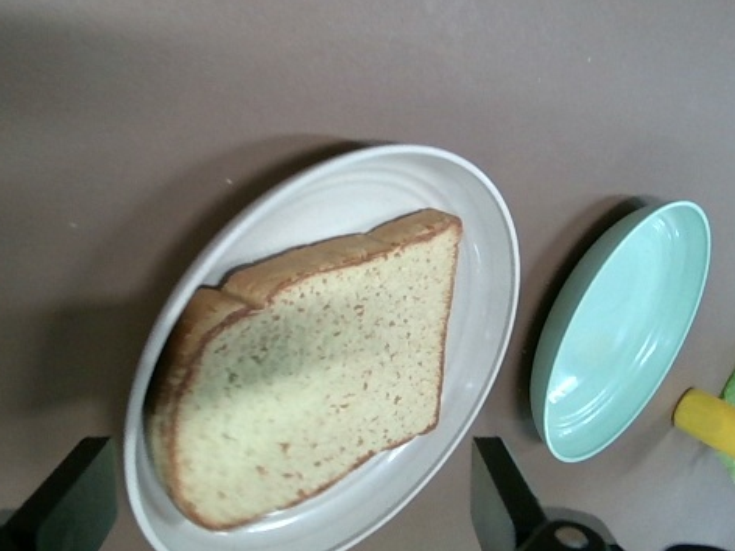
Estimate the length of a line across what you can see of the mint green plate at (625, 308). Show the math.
Actual size ≈ 19.0 cm
Edges: (553, 454), (678, 203)
Apparent size = √((678 - 553)² + (454 - 203)²) = 280 px
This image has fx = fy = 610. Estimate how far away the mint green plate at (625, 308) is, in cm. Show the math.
Depth = focal length · actual size / apparent size = 610 · 19.0 / 280 = 41.4 cm
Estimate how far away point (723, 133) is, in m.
0.459
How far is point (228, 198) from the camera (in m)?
0.215
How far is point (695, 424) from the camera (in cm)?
61.9
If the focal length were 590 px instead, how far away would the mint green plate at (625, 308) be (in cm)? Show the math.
Depth = focal length · actual size / apparent size = 590 · 19.0 / 280 = 40.0 cm
